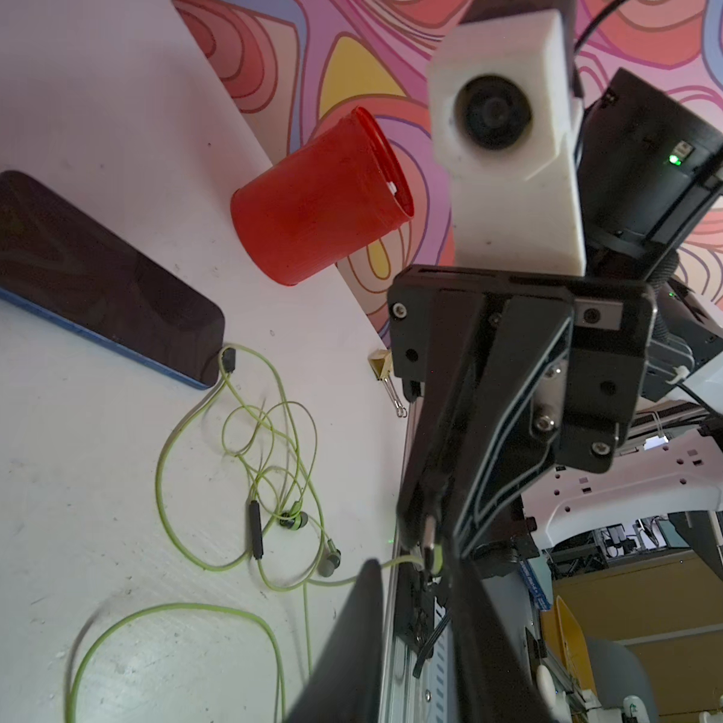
Q1. How far apart sideways are the gripper tips and the phone near 34,252, and in what direction, in m?
A1. Left 0.20 m

Q2. With 0.1 m more along my pointing direction, would I still be short of the red cup near 319,204? Write 1 for yes and 0 for no.
A2. 1

Q3. Along the line the hand is pointing, how far ahead of the fingertips does the phone near 34,252 lie, in m?
A3. About 0.16 m

Q4. camera view, up or down, to get the fingers pointed at the phone near 34,252
A4. Up

Q5. Does the end effector have to travel left to line up with the red cup near 319,204? Write 1 for yes and 0 for no.
A5. 1

Q6. In the wrist camera's image, what's the vertical gap between the red cup near 319,204 and the gripper's pointing direction, in m?
A6. Up 0.04 m

